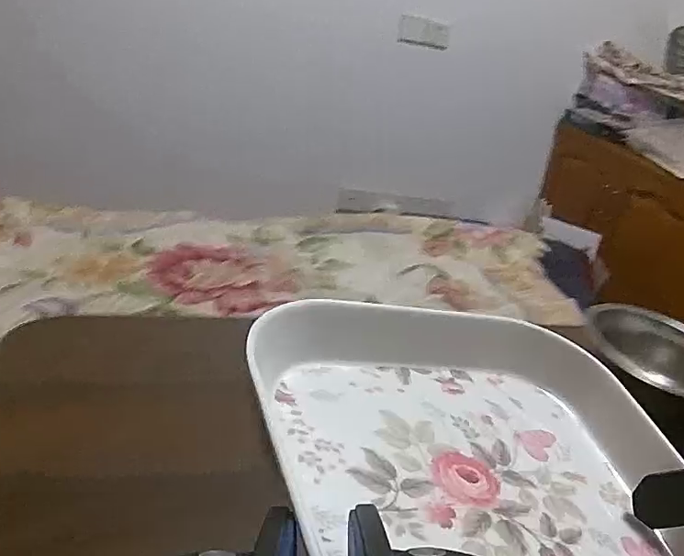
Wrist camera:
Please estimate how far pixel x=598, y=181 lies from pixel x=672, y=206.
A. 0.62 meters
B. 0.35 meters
B
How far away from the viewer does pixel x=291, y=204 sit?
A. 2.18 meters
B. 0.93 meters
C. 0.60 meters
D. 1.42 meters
A
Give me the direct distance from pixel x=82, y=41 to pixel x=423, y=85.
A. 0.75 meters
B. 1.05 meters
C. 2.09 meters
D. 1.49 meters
B
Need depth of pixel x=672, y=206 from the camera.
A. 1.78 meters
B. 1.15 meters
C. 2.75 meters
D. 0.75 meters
A
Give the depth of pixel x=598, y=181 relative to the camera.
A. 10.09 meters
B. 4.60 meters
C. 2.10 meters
C
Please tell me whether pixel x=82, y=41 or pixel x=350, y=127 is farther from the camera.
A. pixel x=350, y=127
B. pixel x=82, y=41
A
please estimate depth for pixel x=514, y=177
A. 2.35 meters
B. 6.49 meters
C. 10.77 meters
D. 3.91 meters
A
